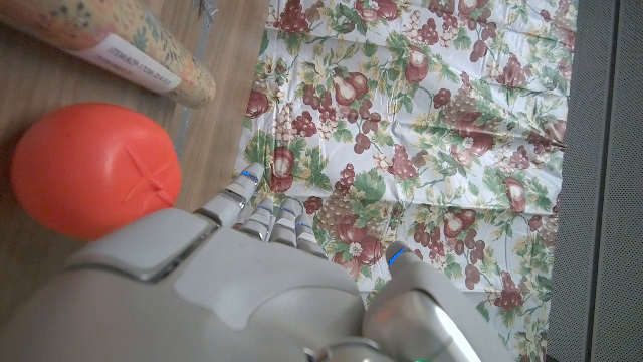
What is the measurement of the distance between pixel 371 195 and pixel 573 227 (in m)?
1.30

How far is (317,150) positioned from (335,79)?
0.17m

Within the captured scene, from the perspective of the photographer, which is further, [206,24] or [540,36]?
[540,36]

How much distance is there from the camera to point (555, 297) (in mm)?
1171

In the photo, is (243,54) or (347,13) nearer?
(243,54)

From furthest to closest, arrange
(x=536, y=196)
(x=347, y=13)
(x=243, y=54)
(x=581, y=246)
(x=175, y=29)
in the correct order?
(x=581, y=246) → (x=536, y=196) → (x=347, y=13) → (x=243, y=54) → (x=175, y=29)

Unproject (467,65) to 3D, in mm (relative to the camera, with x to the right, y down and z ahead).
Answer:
(387, -306, 602)

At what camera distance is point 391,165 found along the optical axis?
21.79 inches

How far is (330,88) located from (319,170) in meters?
0.19

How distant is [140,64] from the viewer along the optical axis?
117 millimetres

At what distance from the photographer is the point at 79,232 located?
3.93 inches

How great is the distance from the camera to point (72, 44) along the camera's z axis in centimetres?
8.9

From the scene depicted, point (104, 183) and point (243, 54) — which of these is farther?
point (243, 54)

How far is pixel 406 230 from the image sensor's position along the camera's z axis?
1.834 ft

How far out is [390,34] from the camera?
0.54 m

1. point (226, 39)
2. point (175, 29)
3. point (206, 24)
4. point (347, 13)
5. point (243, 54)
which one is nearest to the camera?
point (175, 29)

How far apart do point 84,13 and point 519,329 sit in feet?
2.92

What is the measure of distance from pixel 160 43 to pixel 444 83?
608 mm

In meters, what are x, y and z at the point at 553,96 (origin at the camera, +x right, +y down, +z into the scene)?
(0.647, -0.242, 0.631)

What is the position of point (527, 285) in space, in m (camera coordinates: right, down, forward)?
(0.547, 0.239, 0.600)

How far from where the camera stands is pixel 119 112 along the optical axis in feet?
0.36

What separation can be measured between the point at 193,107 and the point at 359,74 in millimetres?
449

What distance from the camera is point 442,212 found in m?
0.56
